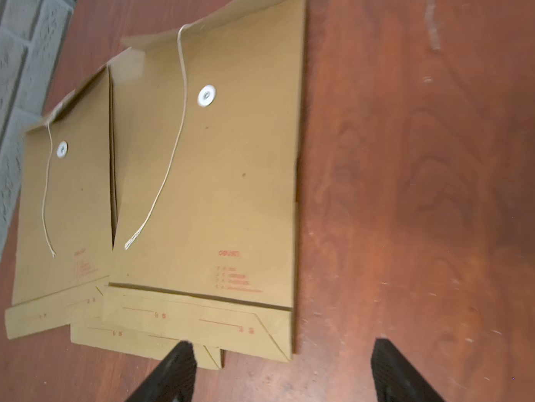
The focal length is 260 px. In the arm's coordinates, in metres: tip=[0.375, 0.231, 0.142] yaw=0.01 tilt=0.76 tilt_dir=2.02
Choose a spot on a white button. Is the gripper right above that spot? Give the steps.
White button: pixel (207, 94)
Where the gripper would land: (344, 309)
Offset right in the picture ≈ -0.149 m
Offset up in the picture ≈ 0.211 m
Picture right, in the arm's axes = (cos(yaw), sin(yaw)) = (cos(0.01), sin(0.01)) = (1.000, 0.010)
Picture up, in the arm's axes = (-sin(yaw), cos(yaw)) = (-0.010, 1.000)
Move = offset right × picture right + offset up × picture up = -0.149 × (1.000, 0.010) + 0.211 × (-0.010, 1.000) = (-0.151, 0.210) m
New position = tip + move = (0.375, 0.231) + (-0.151, 0.210) = (0.224, 0.441) m
Length of the move = √((-0.151)² + 0.210²) = 0.259 m
Lined up (within 0.02 m)? 0.259 ≥ 0.02, so no
